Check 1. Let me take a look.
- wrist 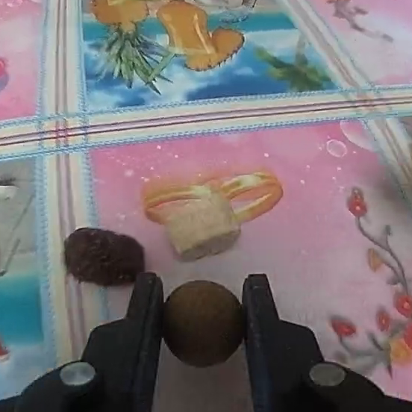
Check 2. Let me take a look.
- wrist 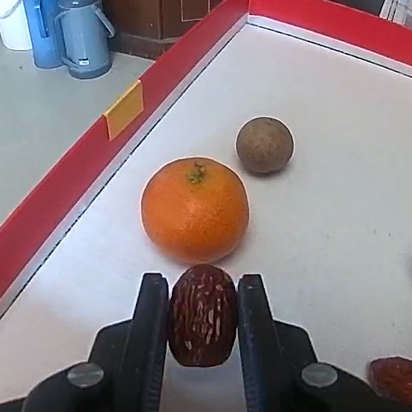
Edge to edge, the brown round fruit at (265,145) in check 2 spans 0.9 inches.
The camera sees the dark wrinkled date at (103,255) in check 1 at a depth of 5.7 inches.
